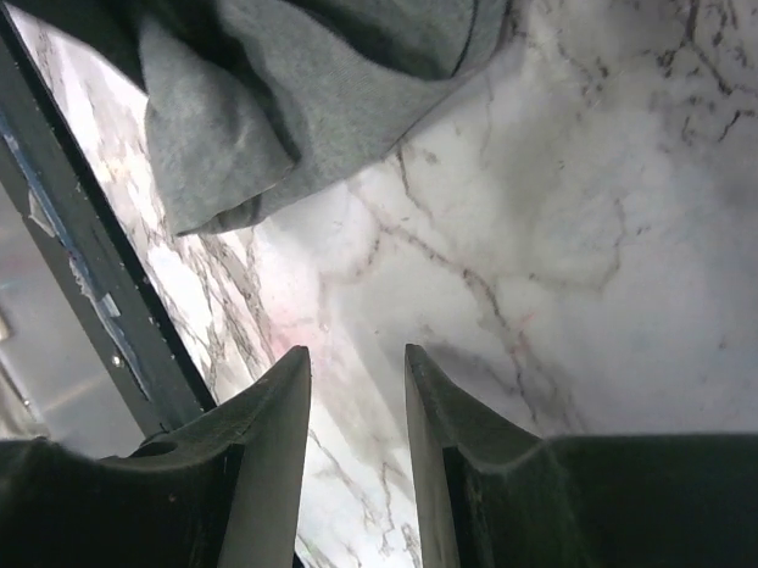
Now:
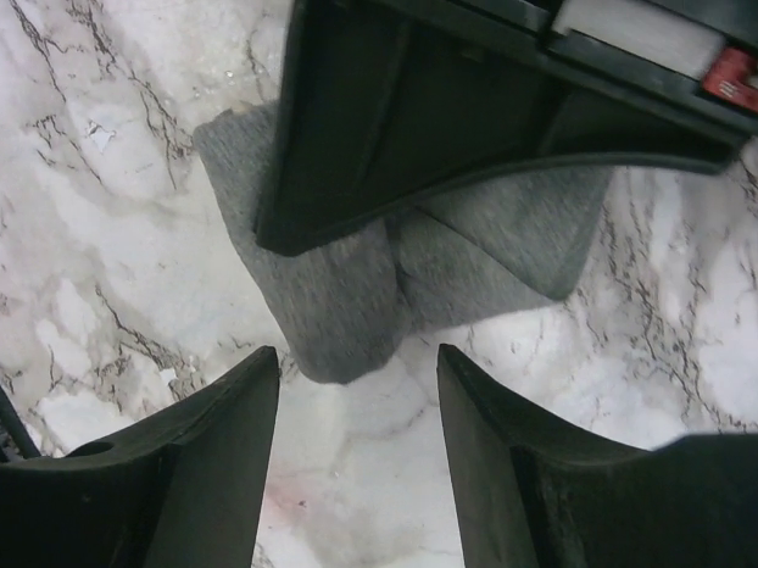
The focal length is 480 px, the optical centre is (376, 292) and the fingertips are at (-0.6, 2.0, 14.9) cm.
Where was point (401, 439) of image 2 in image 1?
[367, 281]
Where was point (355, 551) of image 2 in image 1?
[366, 424]
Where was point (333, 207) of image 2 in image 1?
out of view
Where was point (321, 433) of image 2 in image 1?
[300, 276]
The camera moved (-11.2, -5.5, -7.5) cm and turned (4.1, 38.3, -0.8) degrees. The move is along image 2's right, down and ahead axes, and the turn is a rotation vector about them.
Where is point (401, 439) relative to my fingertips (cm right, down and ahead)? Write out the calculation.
Same point in image 1: (367, 281)
Lens distortion: small
Corrected for the turn = (367, 281) rotated by (-4.1, -38.3, 0.8) degrees = (-18, 316)
Parallax in x = -18 - 401 = -419 px
Pixels from centre = -18 - 376 = -394 px
Depth = (focal length * move right - pixels from centre * move ahead) / parallax = (480 * (-11.2) - (-394) * (-7.5)) / (-419) = (-5376 - 2955) / (-419) = -8331 / (-419) = 19.9 cm
Right of the camera = (x - centre x) * depth / focal length = (401 - 376) * 19.9 / 480 = 1.0 cm
Down from the camera = (y - centre y) * depth / focal length = (439 - 292) * 19.9 / 480 = 6.1 cm
Offset = (right, down, depth) - fingertips = (1.0, 6.1, 19.9) - (-0.6, 2.0, 14.9) = (1.6, 4.1, 5.0) cm
Would the fingertips close on that exact spot? no
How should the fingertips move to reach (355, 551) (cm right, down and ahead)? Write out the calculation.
Same point in image 1: (366, 424)
Lens distortion: small
Corrected for the turn = (366, 424) rotated by (-4.1, -38.3, 0.8) degrees = (-29, 507)
Parallax in x = -29 - 355 = -384 px
Pixels from centre = -29 - 376 = -405 px
Depth = (focal length * move right - pixels from centre * move ahead) / parallax = (480 * (-11.2) - (-405) * (-7.5)) / (-384) = (-5376 - 3037.5) / (-384) = -8413.5 / (-384) = 21.9 cm
Right of the camera = (x - centre x) * depth / focal length = (355 - 376) * 21.9 / 480 = -1.0 cm
Down from the camera = (y - centre y) * depth / focal length = (551 - 292) * 21.9 / 480 = 11.8 cm
Offset = (right, down, depth) - fingertips = (-1.0, 11.8, 21.9) - (-0.6, 2.0, 14.9) = (-0.4, 9.8, 7.0) cm
Would the fingertips close on that exact spot? no
